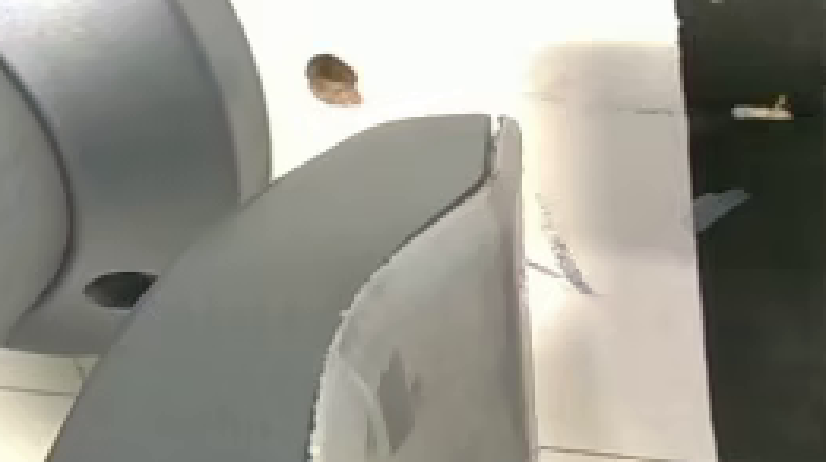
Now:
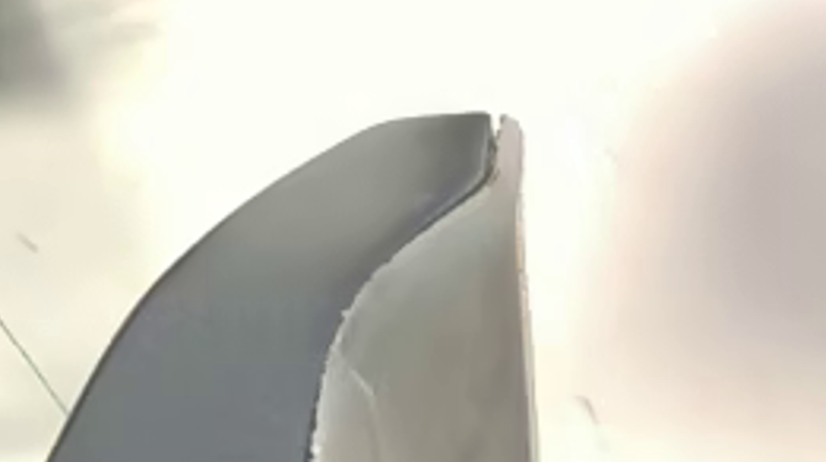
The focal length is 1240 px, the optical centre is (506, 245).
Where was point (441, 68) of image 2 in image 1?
out of view
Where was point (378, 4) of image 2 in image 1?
out of view
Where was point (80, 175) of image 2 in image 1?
out of view
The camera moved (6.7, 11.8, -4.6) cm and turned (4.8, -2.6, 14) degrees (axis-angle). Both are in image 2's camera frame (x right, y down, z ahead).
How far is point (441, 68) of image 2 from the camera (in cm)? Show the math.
In image 1: out of view, so can't triangulate
Estimated depth ≈ 27.7 cm
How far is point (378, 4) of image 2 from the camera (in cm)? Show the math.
In image 1: out of view, so can't triangulate
Estimated depth ≈ 27.0 cm
